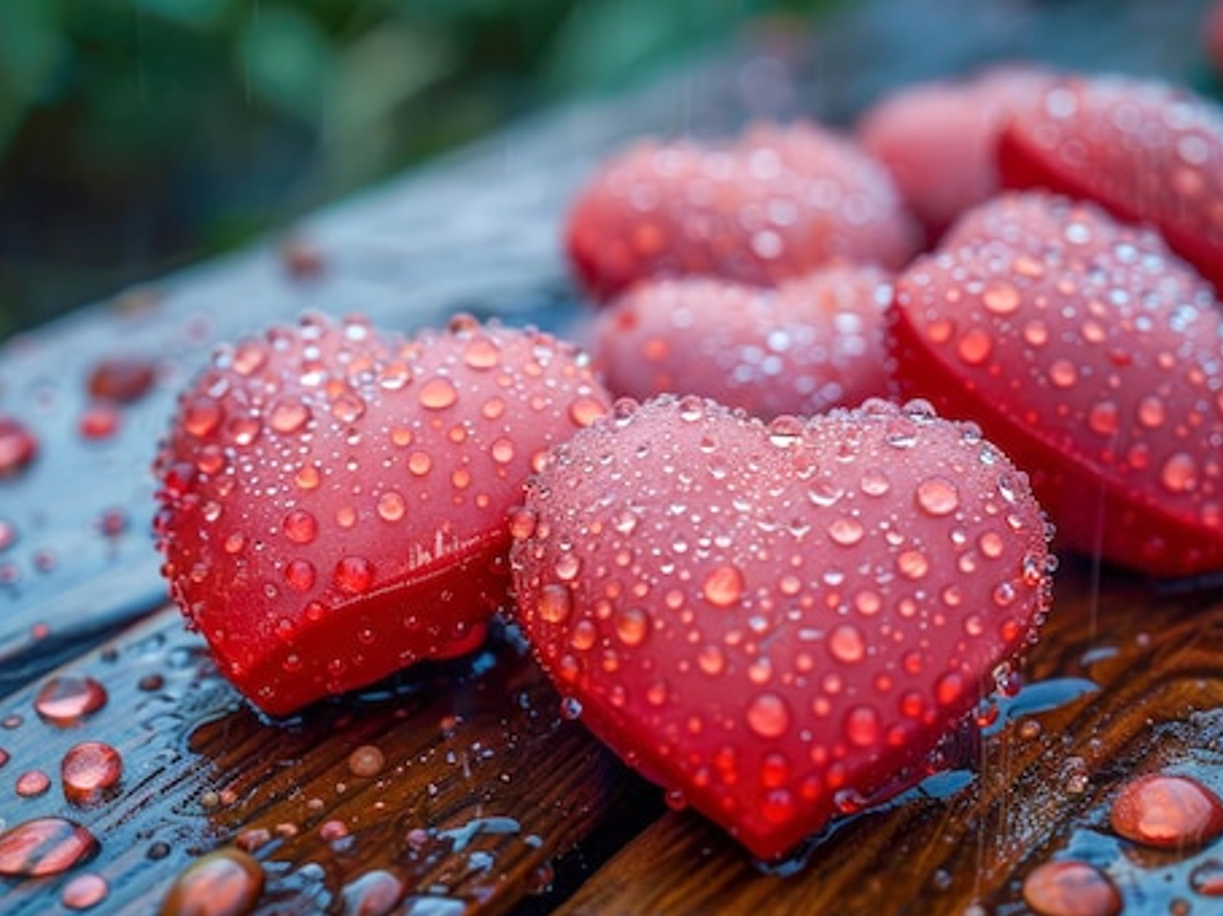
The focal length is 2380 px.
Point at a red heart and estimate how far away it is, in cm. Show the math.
Position in the image: (777, 596)
Edges: (518, 607), (1046, 585)
Apparent size = √((1046 − 518)² + (607 − 585)²) = 528 px
Physical size ≈ 3.7 cm
Distance = focal length × physical size ÷ apparent size = 2380 × 3.7 ÷ 528 = 16.7 cm
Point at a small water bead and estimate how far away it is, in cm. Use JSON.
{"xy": [41, 847], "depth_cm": 17.7}
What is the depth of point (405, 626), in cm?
18.3
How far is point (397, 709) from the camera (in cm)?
19.0
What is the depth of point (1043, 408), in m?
0.189
